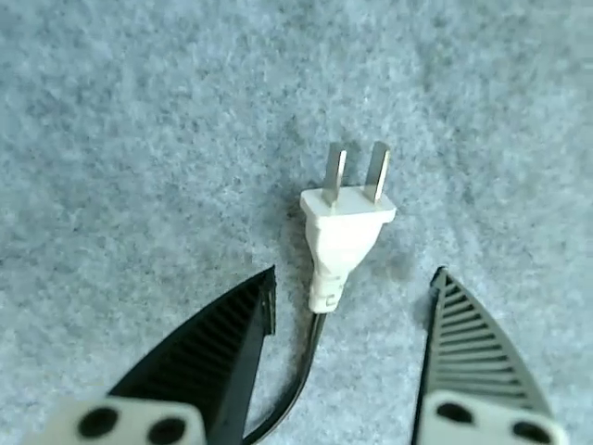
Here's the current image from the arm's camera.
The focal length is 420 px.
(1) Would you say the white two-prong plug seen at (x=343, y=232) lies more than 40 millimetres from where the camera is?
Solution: yep
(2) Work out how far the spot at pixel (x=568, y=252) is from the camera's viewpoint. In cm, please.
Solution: about 12.2 centimetres
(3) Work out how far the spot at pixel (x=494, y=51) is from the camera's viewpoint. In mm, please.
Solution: about 101 millimetres
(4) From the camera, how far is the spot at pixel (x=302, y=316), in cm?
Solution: about 13.7 centimetres
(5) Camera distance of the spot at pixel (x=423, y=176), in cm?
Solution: about 11.5 centimetres
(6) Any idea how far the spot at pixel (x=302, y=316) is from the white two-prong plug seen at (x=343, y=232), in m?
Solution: about 0.043 metres
